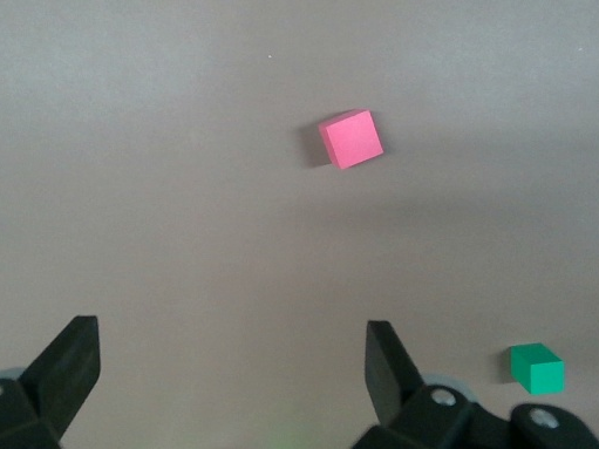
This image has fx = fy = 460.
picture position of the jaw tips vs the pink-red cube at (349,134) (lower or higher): Lower
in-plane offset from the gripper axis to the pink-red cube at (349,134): Right: 12.2 centimeters, then up: 7.6 centimeters
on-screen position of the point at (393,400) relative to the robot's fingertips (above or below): Below
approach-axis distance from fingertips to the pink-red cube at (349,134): 42.2 centimeters
